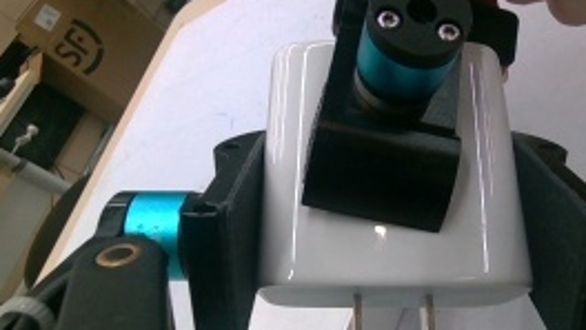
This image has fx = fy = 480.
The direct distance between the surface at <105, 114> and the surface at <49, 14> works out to 57.0 centimetres.
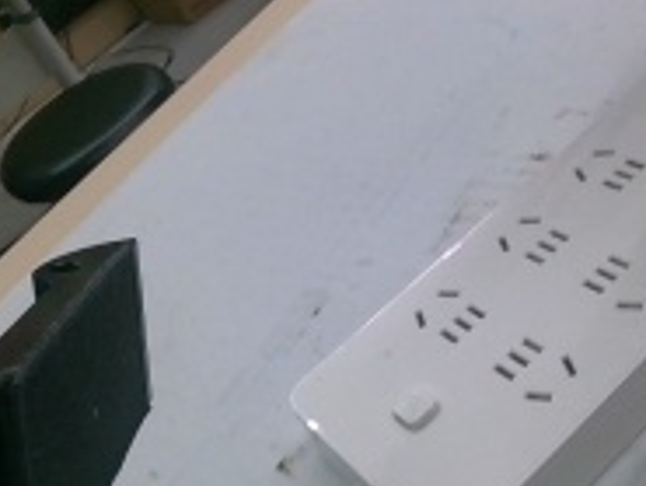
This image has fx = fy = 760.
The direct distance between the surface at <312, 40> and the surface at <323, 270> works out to 24.1 centimetres.
